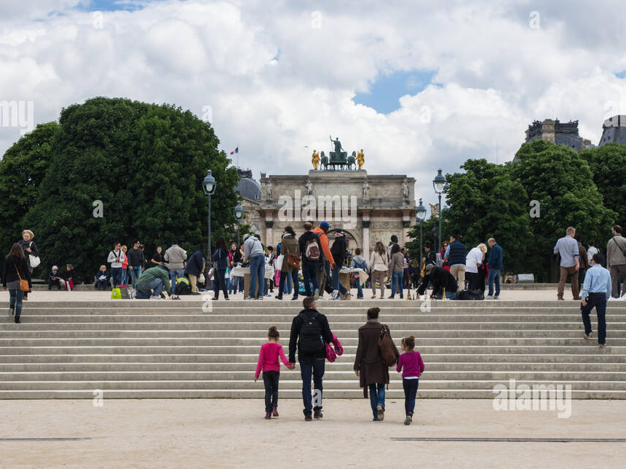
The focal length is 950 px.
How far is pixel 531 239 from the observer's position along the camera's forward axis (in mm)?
60312

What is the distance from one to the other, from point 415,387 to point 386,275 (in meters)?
16.1

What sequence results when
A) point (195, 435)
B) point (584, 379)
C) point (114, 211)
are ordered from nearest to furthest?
point (195, 435), point (584, 379), point (114, 211)

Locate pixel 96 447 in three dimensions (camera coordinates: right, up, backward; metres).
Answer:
(-2.56, -2.52, -11.28)

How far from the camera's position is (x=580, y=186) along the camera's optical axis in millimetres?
63077

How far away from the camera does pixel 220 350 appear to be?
63.9 ft

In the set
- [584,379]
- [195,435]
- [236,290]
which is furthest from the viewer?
[236,290]

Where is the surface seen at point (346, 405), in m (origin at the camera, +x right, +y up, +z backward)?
(0.57, -2.95, -16.41)

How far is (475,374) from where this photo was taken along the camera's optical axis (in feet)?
59.9

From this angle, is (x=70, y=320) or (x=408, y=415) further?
(x=70, y=320)

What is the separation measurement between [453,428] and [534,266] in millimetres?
51551

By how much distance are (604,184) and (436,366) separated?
2224 inches

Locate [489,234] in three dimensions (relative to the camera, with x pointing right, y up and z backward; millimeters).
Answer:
(11044, -1, -59671)

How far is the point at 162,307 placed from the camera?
22033 millimetres

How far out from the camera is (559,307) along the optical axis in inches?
852

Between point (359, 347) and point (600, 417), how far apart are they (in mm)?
3970

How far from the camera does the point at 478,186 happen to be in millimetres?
62608

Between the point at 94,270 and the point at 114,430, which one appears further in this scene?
the point at 94,270

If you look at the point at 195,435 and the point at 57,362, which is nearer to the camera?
the point at 195,435

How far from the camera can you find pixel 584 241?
2435 inches

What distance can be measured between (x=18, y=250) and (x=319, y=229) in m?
7.02

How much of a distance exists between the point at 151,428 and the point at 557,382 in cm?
830

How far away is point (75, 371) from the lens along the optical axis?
18.6 metres
